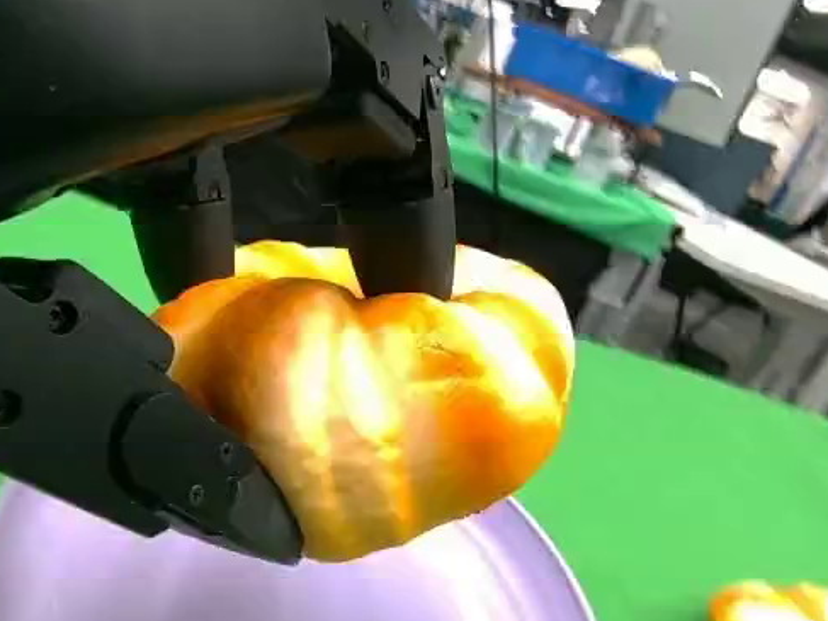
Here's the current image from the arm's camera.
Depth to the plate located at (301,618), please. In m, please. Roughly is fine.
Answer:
The depth is 0.21 metres.
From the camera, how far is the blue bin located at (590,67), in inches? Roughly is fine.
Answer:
37 inches or so.
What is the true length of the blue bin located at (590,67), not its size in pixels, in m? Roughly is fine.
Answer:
0.23 metres end to end.
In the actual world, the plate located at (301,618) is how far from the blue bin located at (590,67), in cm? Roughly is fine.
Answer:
Best guess: 91 centimetres.
